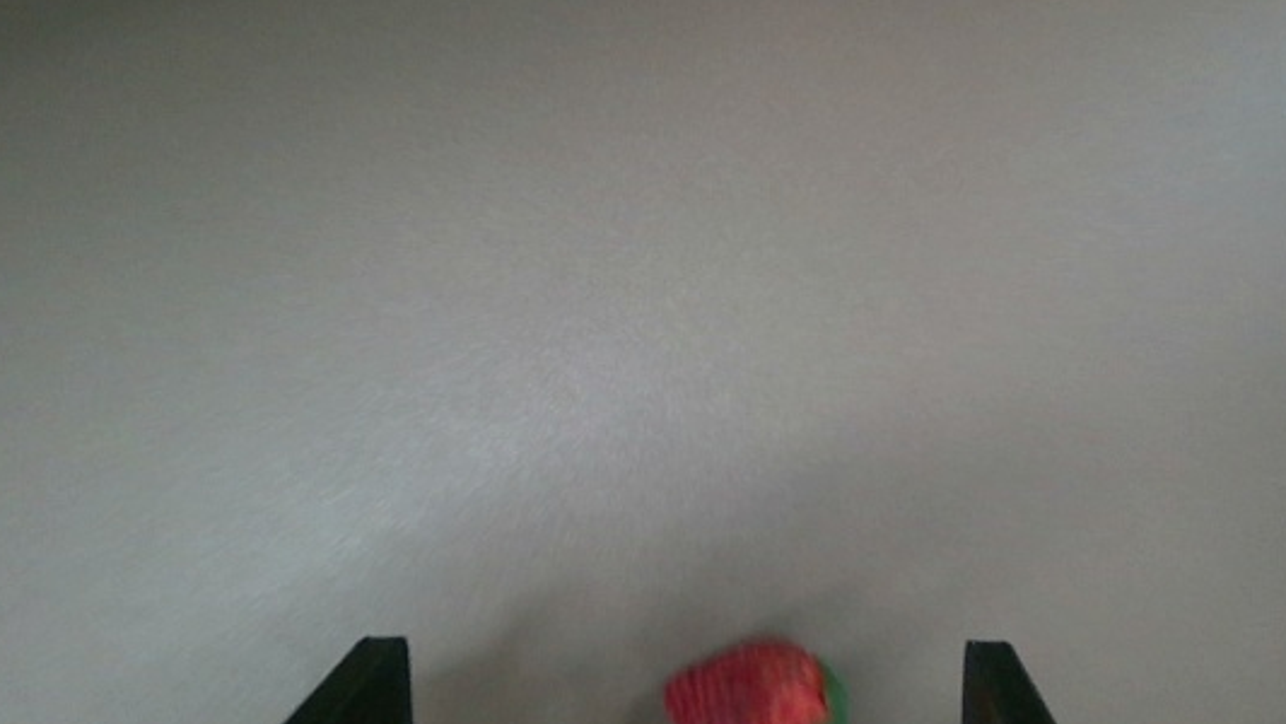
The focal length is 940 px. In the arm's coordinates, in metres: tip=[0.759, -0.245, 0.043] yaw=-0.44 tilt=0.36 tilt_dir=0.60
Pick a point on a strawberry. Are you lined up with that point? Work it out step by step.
Strawberry: pixel (758, 708)
Where the gripper would land: (662, 627)
Gap right in the picture: about 0.020 m
Gap up in the picture: about -0.017 m
Picture right, in the arm's axes = (cos(yaw), sin(yaw)) = (cos(-0.44), sin(-0.44)) = (0.905, -0.426)
Picture up, in the arm's axes = (-sin(yaw), cos(yaw)) = (0.426, 0.905)
Move = gap right * picture right + gap up * picture up = 0.020 * (0.905, -0.426) + (-0.017) * (0.426, 0.905) = (0.011, -0.024) m
Goal = tip + move = (0.759, -0.245) + (0.011, -0.024) = (0.770, -0.269) m
Distance to move = sqrt(0.011^2 + (-0.024)^2) = 0.026 m
Lined up (within 0.02 m)? 0.026 >= 0.02, so no
